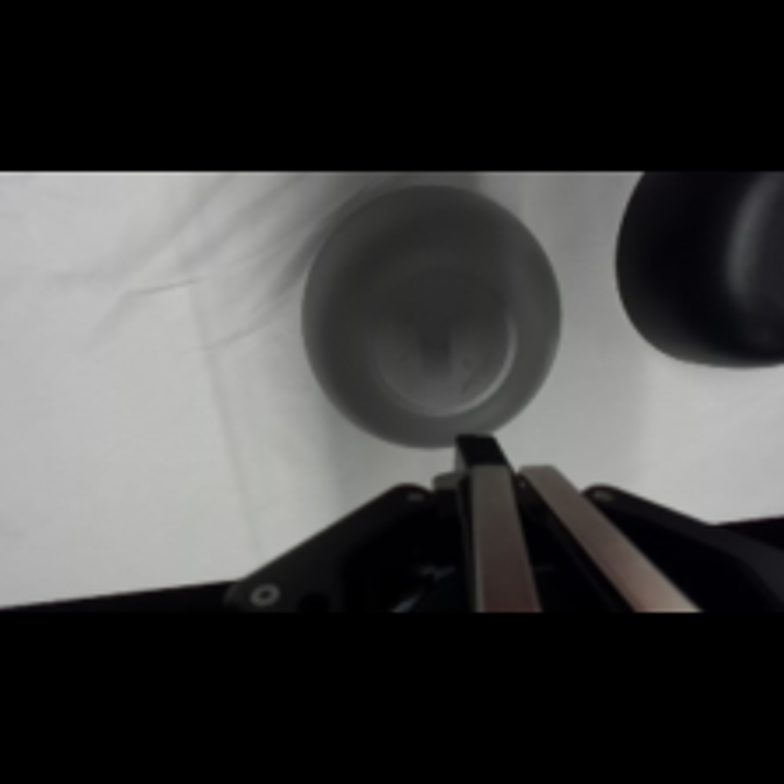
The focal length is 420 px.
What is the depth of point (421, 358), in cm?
23.6
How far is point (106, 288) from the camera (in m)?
0.280
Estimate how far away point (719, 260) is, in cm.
25.0
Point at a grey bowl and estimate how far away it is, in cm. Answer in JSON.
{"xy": [432, 316], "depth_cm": 23.0}
